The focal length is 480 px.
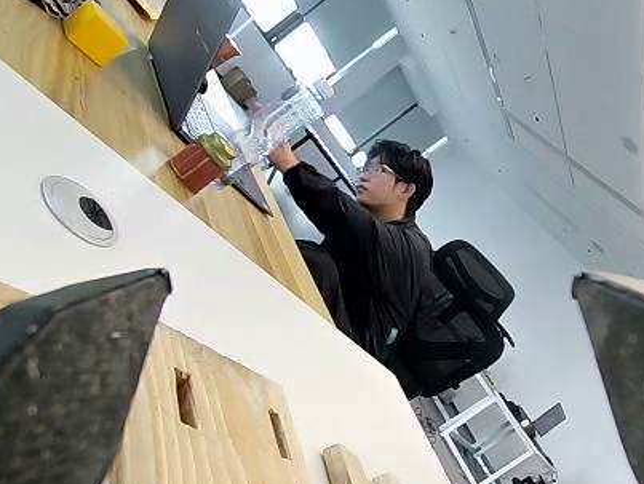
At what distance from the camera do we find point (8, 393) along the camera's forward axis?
0.056m

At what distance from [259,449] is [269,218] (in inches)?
24.64

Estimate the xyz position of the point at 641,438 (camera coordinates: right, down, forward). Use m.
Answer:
(0.047, 0.029, 0.069)

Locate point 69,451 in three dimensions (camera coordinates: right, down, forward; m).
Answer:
(-0.033, 0.027, 0.066)

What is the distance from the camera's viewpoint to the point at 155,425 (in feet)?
0.781

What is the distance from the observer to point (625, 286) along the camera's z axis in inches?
2.98

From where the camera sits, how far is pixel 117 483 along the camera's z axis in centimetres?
21.2

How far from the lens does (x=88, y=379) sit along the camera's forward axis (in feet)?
0.230

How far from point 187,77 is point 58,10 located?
0.183 m

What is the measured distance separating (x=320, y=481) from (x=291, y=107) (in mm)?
524

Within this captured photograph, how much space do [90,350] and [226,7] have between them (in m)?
0.724

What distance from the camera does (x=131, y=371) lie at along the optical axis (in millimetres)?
84

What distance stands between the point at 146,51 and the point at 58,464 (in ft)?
3.064

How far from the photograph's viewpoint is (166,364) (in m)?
0.271

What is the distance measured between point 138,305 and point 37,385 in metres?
0.026

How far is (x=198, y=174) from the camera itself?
2.058 feet

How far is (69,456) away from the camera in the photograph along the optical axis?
0.066 meters

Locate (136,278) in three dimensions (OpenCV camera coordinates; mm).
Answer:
(-32, 6, 87)
